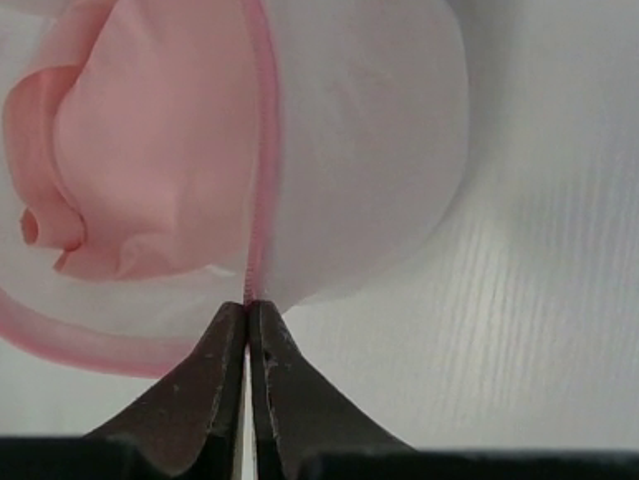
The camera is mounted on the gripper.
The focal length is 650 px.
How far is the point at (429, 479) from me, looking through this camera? Around 3.4 centimeters.
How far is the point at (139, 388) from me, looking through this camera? Around 37.5 centimeters.
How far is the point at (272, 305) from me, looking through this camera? Around 13.8 centimeters.
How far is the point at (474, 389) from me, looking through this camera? Around 29.2 centimeters.
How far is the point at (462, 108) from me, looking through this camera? Around 27.0 centimeters.
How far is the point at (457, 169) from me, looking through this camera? Around 27.5 centimeters.
